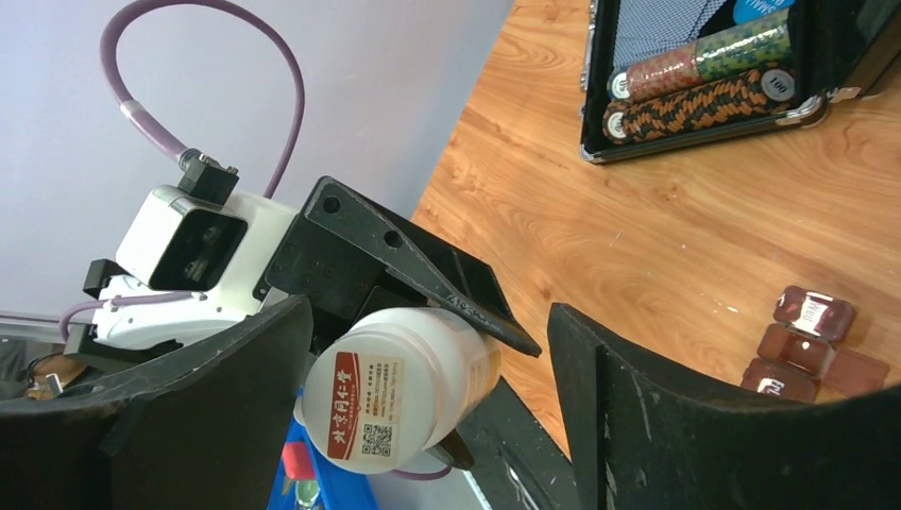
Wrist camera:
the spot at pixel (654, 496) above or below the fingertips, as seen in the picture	below
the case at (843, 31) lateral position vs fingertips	right by 28.2 centimeters
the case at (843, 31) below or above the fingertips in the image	above
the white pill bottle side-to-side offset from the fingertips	left by 0.6 centimeters
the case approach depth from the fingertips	24.0 centimeters
